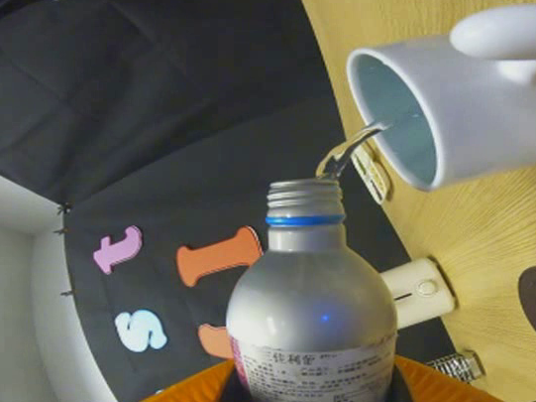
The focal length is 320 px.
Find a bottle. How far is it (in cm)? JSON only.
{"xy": [312, 321], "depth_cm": 9.6}
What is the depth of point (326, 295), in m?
0.100
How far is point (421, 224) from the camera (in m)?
0.544
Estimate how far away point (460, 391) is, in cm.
9.9
